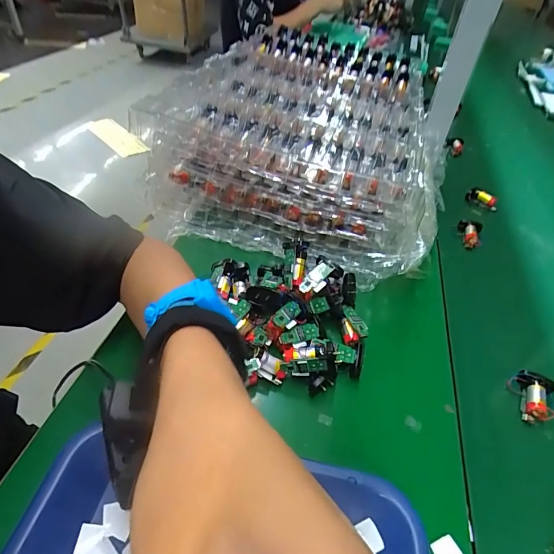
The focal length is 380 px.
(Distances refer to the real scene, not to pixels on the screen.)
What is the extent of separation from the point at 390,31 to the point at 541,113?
71.2 cm

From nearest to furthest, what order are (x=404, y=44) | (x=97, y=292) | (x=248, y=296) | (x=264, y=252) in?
1. (x=97, y=292)
2. (x=248, y=296)
3. (x=264, y=252)
4. (x=404, y=44)

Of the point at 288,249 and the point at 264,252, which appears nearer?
the point at 288,249

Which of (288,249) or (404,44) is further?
(404,44)

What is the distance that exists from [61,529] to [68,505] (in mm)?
14

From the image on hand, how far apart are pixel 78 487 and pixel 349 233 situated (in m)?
0.35

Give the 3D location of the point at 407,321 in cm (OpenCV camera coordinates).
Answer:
(18.2, 6.3, 53.8)

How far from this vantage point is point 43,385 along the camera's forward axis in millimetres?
491

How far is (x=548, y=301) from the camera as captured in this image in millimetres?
748

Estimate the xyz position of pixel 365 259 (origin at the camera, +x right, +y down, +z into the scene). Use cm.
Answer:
(10.2, -2.0, 44.3)

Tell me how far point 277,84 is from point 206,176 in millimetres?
198

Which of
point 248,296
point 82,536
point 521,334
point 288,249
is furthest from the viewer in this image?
point 521,334

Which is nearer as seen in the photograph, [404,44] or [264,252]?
[264,252]

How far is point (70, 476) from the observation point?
0.27 metres

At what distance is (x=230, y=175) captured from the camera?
1.509 ft

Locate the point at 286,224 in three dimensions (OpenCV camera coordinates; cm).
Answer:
(1.1, -6.1, 45.0)

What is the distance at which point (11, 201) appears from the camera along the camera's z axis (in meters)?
0.23

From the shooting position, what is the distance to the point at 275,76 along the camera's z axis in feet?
1.81

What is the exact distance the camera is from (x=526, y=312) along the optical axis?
775 mm

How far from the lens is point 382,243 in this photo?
46.1 cm

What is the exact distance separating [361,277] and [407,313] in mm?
119

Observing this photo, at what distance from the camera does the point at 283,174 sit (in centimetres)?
41.2

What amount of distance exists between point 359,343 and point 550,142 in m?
0.82
